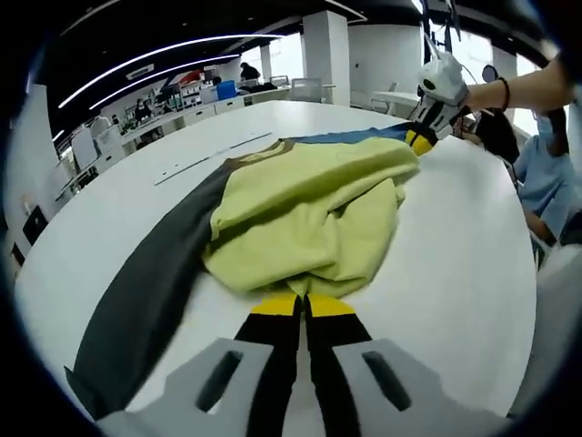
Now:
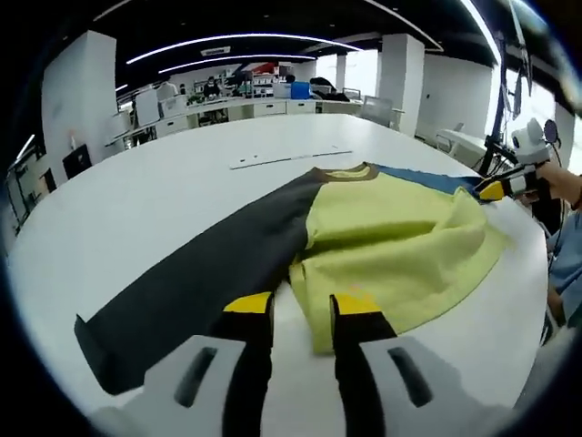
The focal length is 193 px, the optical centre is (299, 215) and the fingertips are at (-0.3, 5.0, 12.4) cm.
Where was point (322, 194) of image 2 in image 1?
[231, 181]
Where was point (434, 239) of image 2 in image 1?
[349, 192]
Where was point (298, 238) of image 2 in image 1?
[203, 232]
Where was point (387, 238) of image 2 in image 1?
[298, 205]
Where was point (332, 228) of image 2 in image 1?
[237, 213]
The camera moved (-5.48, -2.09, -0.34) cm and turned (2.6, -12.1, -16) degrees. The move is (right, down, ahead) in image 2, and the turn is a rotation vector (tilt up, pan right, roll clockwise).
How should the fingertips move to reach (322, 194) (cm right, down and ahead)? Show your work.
In image 1: (231, 181)
Lens distortion: too large to triangulate
Depth by eye ~ 26.3 cm
Right of the camera = (x - centre x) * depth / focal length = (322 - 299) * 26.3 / 193 = 3.1 cm
Down from the camera = (y - centre y) * depth / focal length = (194 - 215) * 26.3 / 193 = -2.9 cm
From the fingertips = (right, down, depth) - fingertips = (3.1, -2.9, 26.3) - (-0.3, 5.0, 12.4) = (3.4, -7.9, 13.9) cm
Between the fingers? no
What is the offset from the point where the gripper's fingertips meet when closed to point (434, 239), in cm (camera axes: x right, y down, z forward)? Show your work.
In image 1: (349, 192)
Lens distortion: too large to triangulate
Depth by eye ~ 16.2 cm
Right of the camera ~ 13.9 cm
Down from the camera ~ 2.6 cm
From the fingertips = (right, down, depth) - fingertips = (13.9, 2.6, 16.2) - (-0.3, 5.0, 12.4) = (14.2, -2.4, 3.8) cm
Between the fingers? no
